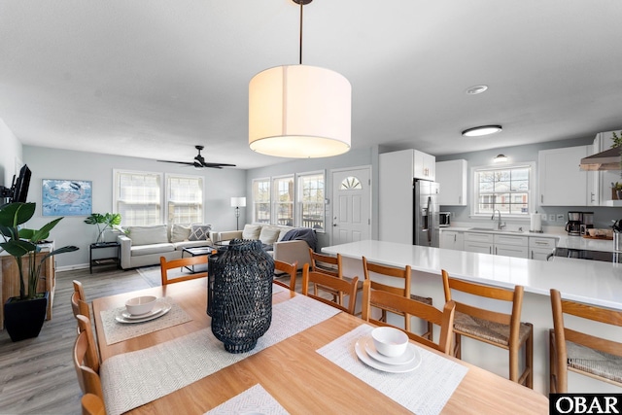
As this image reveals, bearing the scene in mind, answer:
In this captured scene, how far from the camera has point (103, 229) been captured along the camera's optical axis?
5531 mm

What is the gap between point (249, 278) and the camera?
986 millimetres

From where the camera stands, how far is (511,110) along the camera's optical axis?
2928mm

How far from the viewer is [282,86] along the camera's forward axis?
102 cm

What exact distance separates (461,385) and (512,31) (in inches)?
78.3

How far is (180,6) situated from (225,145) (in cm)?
337

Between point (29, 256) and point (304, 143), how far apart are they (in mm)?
3371

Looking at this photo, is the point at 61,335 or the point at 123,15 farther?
the point at 61,335

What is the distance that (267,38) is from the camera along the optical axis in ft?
5.61

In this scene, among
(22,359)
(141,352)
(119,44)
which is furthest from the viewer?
(22,359)

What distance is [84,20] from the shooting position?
5.08 feet

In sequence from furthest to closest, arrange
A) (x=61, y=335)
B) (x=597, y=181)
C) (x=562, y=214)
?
(x=562, y=214) > (x=597, y=181) > (x=61, y=335)

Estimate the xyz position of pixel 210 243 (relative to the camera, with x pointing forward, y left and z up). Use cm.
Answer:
(625, 239, -85)

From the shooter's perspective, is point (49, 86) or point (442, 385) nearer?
point (442, 385)

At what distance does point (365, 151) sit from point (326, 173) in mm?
1022

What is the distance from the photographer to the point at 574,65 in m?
1.99

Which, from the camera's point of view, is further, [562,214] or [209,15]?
[562,214]

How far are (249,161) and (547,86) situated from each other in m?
5.47

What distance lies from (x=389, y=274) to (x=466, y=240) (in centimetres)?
370

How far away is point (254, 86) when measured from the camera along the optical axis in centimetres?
111

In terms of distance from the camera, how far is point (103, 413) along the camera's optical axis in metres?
0.61

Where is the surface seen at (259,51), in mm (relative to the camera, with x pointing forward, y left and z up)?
(1850, 359, 1101)

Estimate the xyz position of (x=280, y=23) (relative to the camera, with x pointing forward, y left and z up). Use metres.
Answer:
(1.57, 0.18, 1.10)
